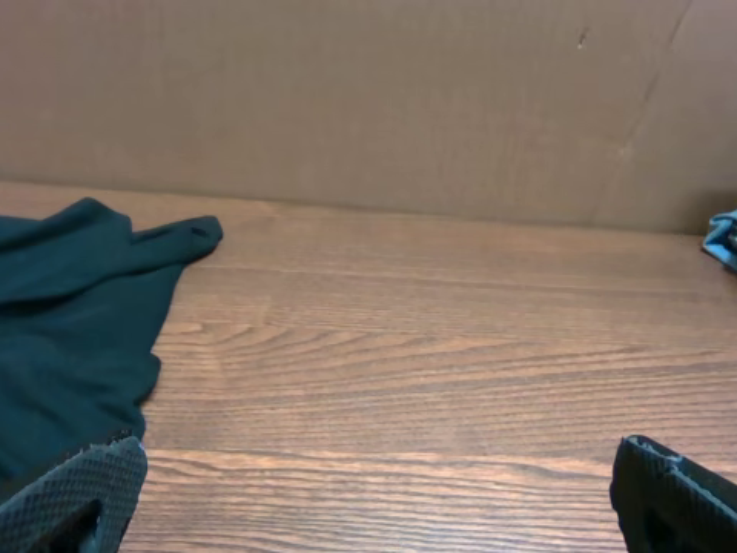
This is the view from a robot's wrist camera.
Q: Looking at this photo, what's the depth of the surface at 333,166 (inches)?
A: 23.3
Q: Is the camera more than 10 inches away from the surface at 161,177?
A: Yes.
Q: Estimate the distance from the camera to the surface at 373,166. [inches]
A: 23.4
Q: Estimate the true distance between the surface at 373,166 and the surface at 34,277. [inches]
A: 14.1
Q: which one is more distant the surface at 34,277 or the surface at 470,189
A: surface at 470,189
Q: Now determine: the surface at 713,357 or the surface at 204,409, which is farther from the camera?
A: surface at 713,357
Q: In three-dimensional space, how far apart are the surface at 161,177 and the surface at 470,189 (inches)?
A: 14.6
Q: Let me check the distance from the surface at 333,166 to the surface at 204,409. [inches]
A: 13.9
